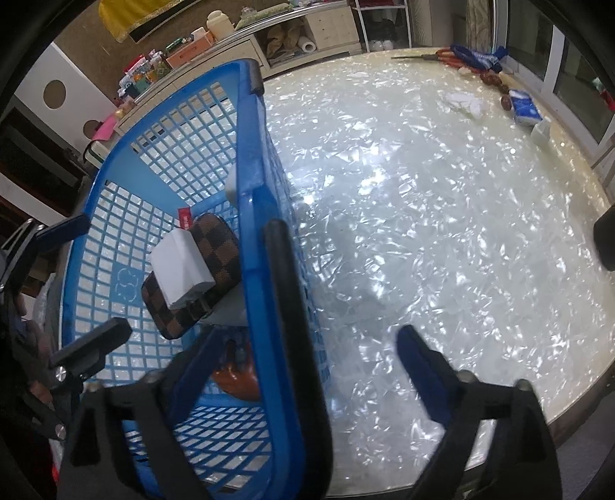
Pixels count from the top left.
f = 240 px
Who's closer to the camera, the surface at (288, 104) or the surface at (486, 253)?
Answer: The surface at (486, 253), it seems.
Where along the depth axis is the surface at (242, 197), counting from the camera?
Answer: Roughly 2.9 inches from the viewpoint.
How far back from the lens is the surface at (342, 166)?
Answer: The depth is 9.8 inches.
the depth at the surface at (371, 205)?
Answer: I'd say 8.8 inches.
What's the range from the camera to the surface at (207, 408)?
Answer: The surface at (207, 408) sits about 7.2 inches away.
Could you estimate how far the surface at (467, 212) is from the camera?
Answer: Looks like 7.6 inches.
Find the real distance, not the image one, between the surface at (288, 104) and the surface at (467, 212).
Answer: Straight line: 12.2 inches.
